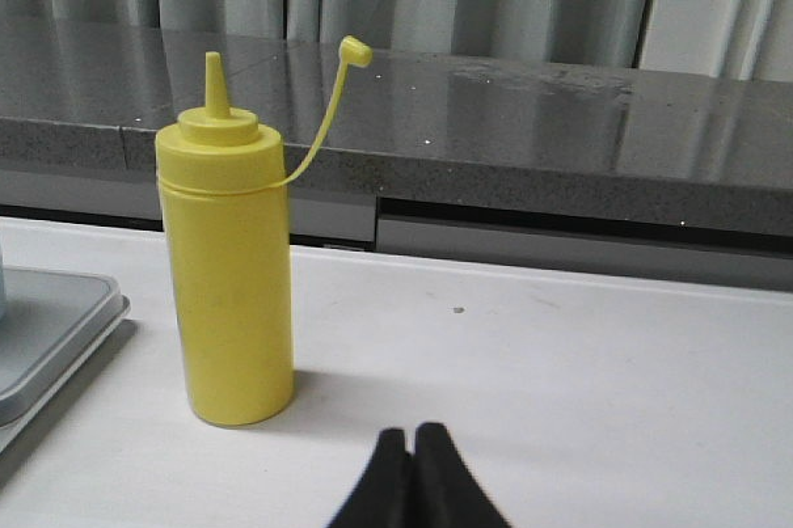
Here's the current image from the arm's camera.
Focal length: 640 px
Prompt: Estimate the camera's range to the scale near 62,315. Report lengths in inches. Digits only.
Response: 15.7

Prompt: lateral delta fingertips to the scale near 62,315
Report lengths in inches. Digits only. Positive means right.
Response: -8.6

